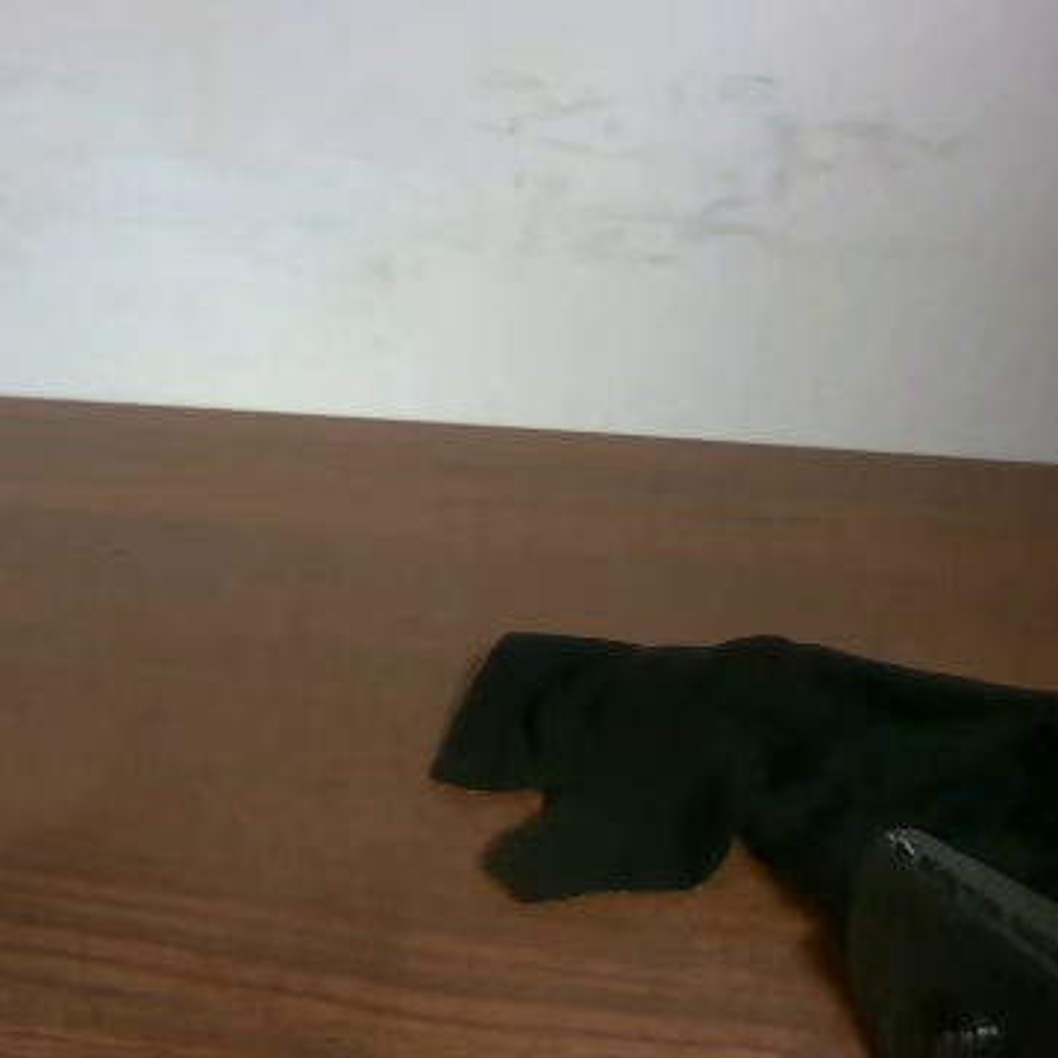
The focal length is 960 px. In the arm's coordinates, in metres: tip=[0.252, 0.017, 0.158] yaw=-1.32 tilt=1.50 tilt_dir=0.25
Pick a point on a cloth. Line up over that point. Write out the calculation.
Cloth: at (794, 747)
Spot straight below the gripper: below the picture
Offset right in the picture ≈ 0.132 m
Offset up in the picture ≈ 0.182 m
Picture right, in the arm's axes = (cos(yaw), sin(yaw)) = (cos(-1.32), sin(-1.32)) = (0.248, -0.969)
Picture up, in the arm's axes = (-sin(yaw), cos(yaw)) = (0.969, 0.248)
Move = offset right × picture right + offset up × picture up = 0.132 × (0.248, -0.969) + 0.182 × (0.969, 0.248) = (0.209, -0.083) m
Target = tip + move = (0.252, 0.017) + (0.209, -0.083) = (0.461, -0.066) m
Distance to move = √(0.209² + (-0.083)²) = 0.225 m
Lined up to begin with (within 0.02 m)? 0.225 ≥ 0.02, so no
